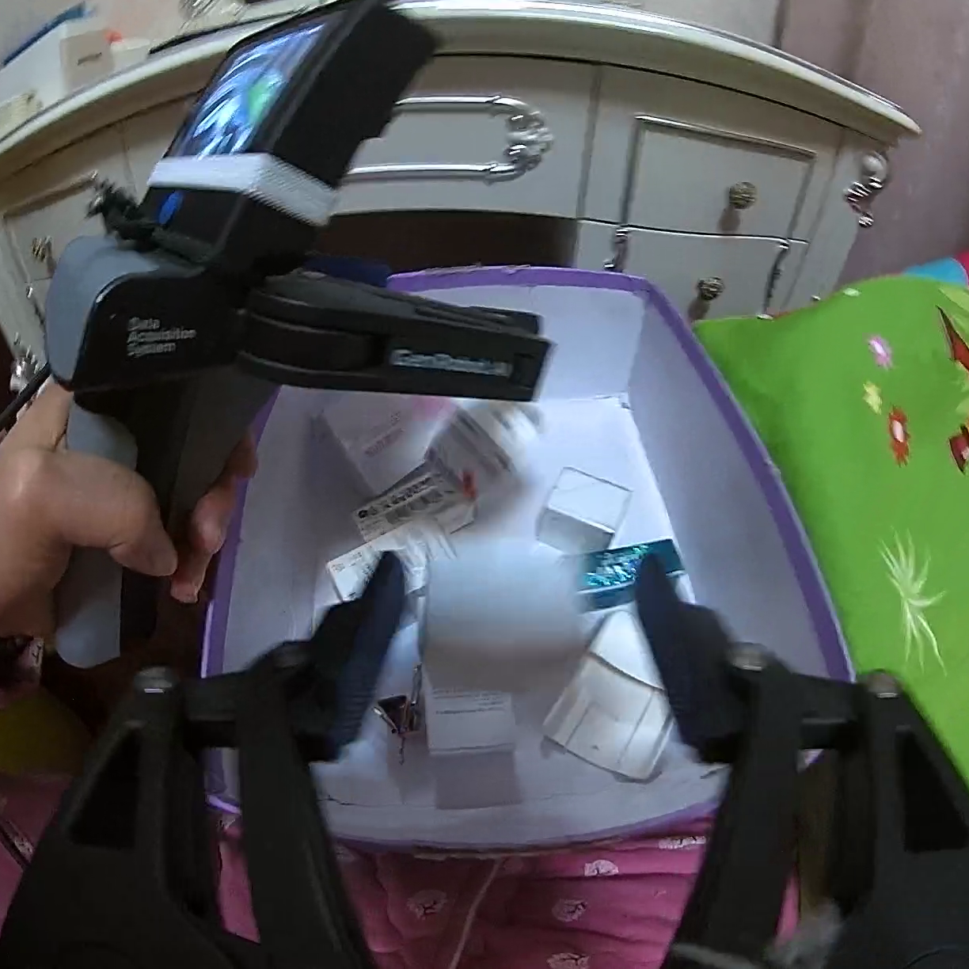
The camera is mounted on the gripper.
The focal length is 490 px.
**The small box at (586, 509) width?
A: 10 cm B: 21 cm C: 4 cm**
C

